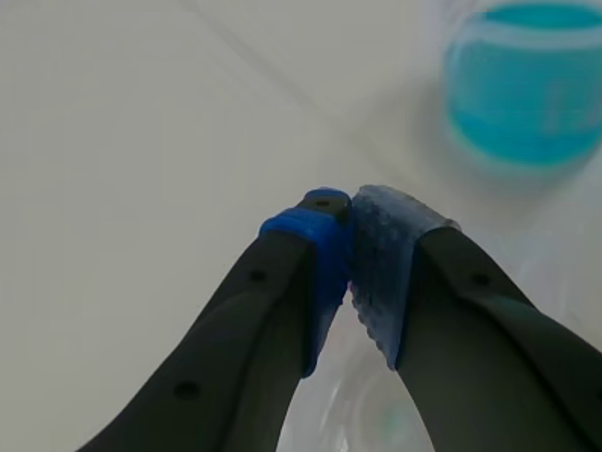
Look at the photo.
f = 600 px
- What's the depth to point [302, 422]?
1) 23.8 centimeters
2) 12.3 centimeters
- 1)
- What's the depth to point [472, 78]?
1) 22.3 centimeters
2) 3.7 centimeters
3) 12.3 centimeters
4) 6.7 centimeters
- 1)
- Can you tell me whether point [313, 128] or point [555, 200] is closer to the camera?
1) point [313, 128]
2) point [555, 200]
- 2)
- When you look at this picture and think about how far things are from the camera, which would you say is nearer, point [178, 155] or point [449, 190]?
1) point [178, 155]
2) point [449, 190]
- 2)
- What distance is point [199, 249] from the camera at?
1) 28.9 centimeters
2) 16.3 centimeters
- 1)
